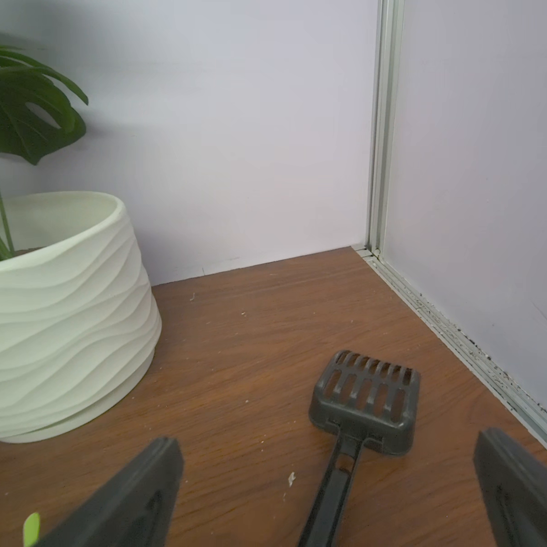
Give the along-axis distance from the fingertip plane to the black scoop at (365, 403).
133 mm.
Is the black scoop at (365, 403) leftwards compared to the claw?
No.
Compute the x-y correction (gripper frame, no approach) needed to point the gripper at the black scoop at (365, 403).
43 mm to the right and 128 mm down.
